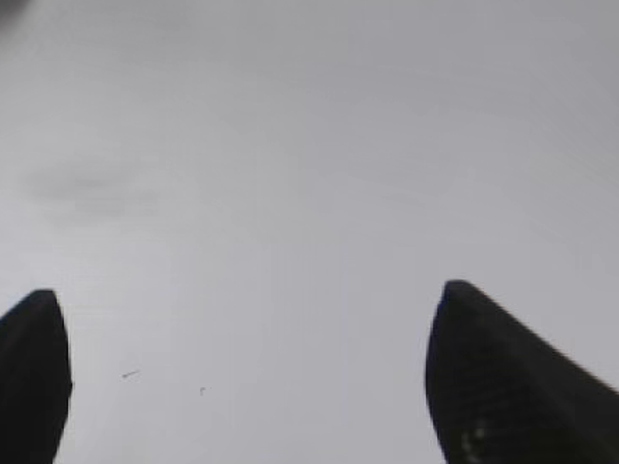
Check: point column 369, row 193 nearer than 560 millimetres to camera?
Yep
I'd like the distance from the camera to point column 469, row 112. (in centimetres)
38.7 centimetres
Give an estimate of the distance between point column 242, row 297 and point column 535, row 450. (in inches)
9.4 inches
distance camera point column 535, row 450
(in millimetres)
88 millimetres
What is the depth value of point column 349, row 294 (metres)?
0.327 metres
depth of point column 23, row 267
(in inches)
12.4 inches
